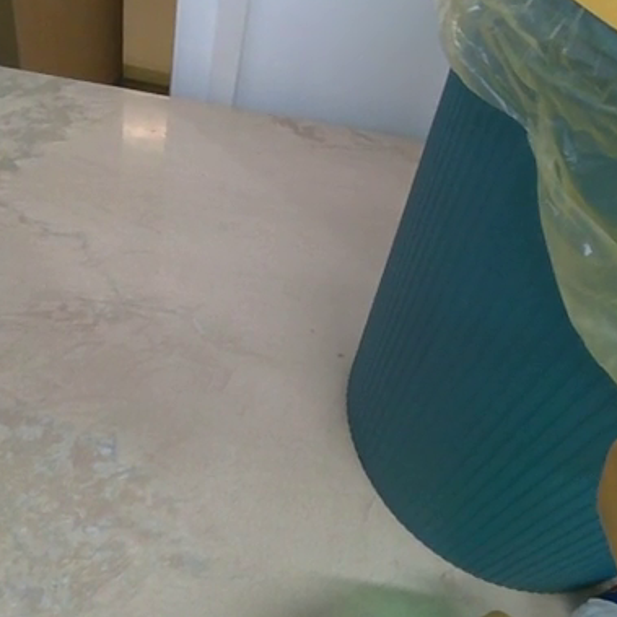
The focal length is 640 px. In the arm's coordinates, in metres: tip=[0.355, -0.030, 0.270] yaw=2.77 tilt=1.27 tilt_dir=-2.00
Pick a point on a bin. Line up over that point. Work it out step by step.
Bin: pixel (593, 30)
Spot straight below the gripper: below the picture
Offset right in the picture ≈ 0.064 m
Offset up in the picture ≈ 0.092 m
Picture right, in the arm's axes = (cos(yaw), sin(yaw)) = (cos(2.77), sin(2.77)) = (-0.932, 0.363)
Picture up, in the arm's axes = (-sin(yaw), cos(yaw)) = (-0.363, -0.932)
Move = offset right * picture right + offset up * picture up = 0.064 * (-0.932, 0.363) + 0.092 * (-0.363, -0.932) = (-0.093, -0.063) m
Target = tip + move = (0.355, -0.030) + (-0.093, -0.063) = (0.262, -0.093) m
Length of the move = sqrt((-0.093)^2 + (-0.063)^2) = 0.112 m
Lined up already (within 0.02 m)? 0.112 >= 0.02, so no
